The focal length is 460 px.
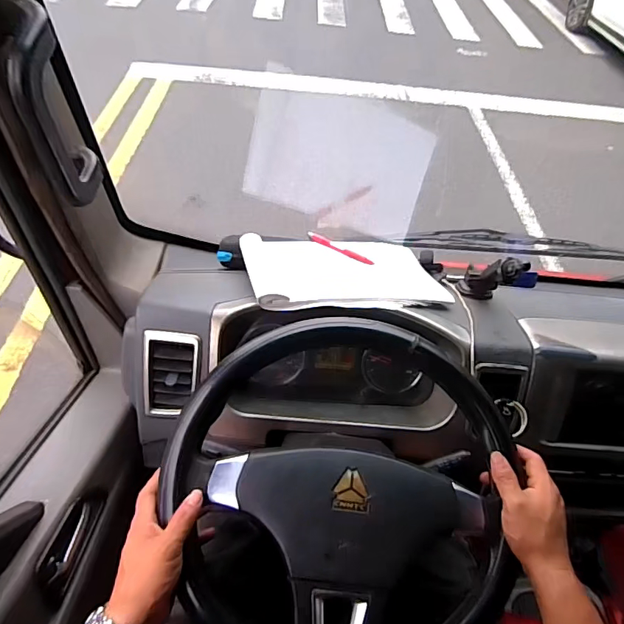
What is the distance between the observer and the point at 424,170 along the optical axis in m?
0.883

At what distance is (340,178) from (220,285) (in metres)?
0.344

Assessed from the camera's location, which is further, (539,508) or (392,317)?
(392,317)

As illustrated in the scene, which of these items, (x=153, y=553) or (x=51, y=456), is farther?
(x=51, y=456)

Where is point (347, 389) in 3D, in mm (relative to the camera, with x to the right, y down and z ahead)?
(61, 130, 751)

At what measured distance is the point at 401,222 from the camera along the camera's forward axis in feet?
2.945

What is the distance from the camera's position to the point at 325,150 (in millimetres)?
908

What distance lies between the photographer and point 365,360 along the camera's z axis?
0.774 meters

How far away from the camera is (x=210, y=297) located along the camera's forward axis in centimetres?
68.9

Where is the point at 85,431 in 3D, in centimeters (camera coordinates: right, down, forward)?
(-33.8, 18.2, 69.0)

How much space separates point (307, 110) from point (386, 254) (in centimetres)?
31.1

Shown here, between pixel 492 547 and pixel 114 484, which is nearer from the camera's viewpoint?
pixel 492 547

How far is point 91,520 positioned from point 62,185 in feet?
1.433

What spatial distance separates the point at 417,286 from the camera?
29.85 inches

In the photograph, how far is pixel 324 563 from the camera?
1.495 feet

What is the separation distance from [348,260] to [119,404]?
449mm

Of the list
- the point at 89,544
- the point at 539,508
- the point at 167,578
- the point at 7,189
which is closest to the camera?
the point at 167,578

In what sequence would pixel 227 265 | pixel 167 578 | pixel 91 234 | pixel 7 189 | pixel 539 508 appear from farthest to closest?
1. pixel 227 265
2. pixel 91 234
3. pixel 7 189
4. pixel 539 508
5. pixel 167 578

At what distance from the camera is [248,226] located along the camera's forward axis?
0.840m

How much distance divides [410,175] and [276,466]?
61.8cm

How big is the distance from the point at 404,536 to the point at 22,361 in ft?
8.101

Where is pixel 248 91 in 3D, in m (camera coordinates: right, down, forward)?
(-0.109, -0.383, 0.860)

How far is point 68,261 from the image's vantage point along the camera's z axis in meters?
0.660
